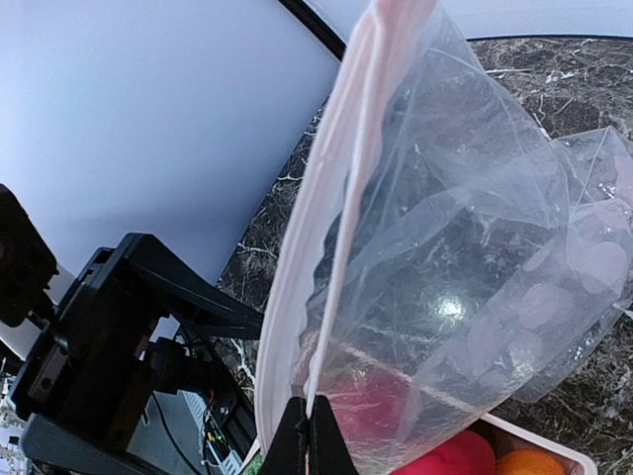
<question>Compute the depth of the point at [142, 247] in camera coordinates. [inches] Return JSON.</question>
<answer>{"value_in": 6.0}</answer>
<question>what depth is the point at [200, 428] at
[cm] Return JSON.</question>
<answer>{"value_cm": 52.1}</answer>
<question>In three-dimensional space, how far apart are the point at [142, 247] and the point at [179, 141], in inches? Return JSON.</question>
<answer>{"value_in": 21.2}</answer>
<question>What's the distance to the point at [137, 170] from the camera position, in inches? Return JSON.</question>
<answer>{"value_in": 23.3}</answer>
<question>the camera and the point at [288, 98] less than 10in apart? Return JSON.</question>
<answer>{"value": false}</answer>
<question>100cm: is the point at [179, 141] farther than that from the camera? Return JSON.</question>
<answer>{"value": false}</answer>
